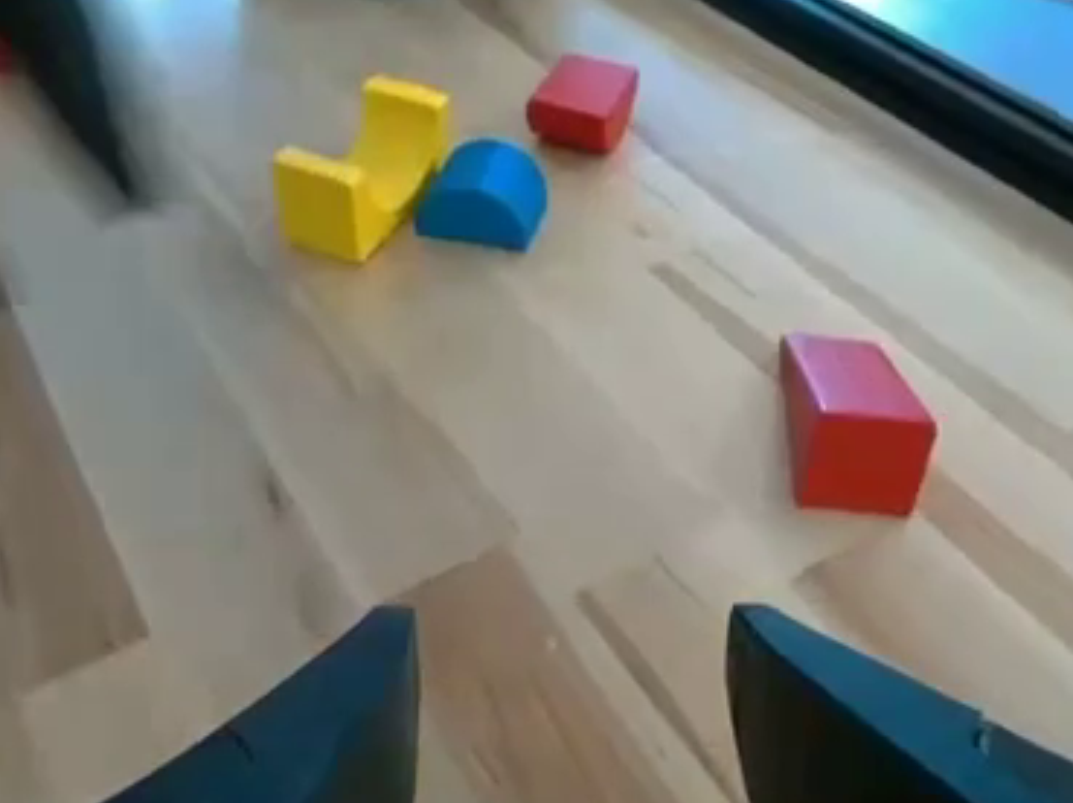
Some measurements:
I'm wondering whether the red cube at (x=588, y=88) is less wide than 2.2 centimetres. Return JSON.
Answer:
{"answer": false}
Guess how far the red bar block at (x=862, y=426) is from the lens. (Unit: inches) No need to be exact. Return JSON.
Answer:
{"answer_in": 9}
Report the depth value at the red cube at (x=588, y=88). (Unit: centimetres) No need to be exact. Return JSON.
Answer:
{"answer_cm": 33}
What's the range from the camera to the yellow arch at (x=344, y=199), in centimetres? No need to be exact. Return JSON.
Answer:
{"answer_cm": 28}
